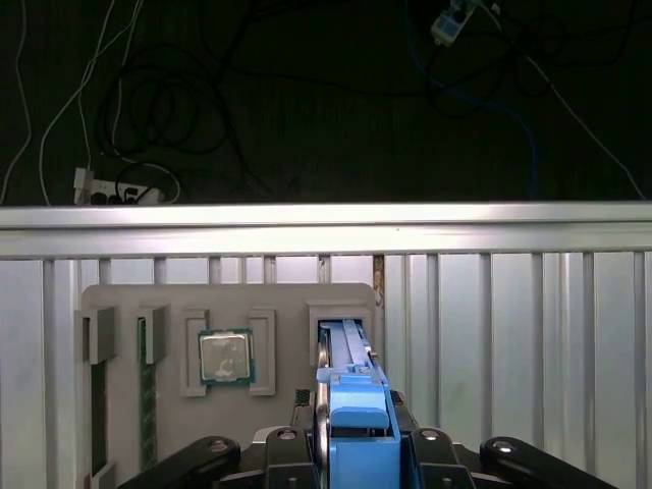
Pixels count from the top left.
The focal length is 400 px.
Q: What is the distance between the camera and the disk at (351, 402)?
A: Approximately 12.5 cm.
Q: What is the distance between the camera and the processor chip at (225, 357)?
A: Approximately 27.1 cm.
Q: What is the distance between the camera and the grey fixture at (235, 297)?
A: Approximately 28.2 cm.
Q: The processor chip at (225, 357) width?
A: Approximately 3.6 cm.
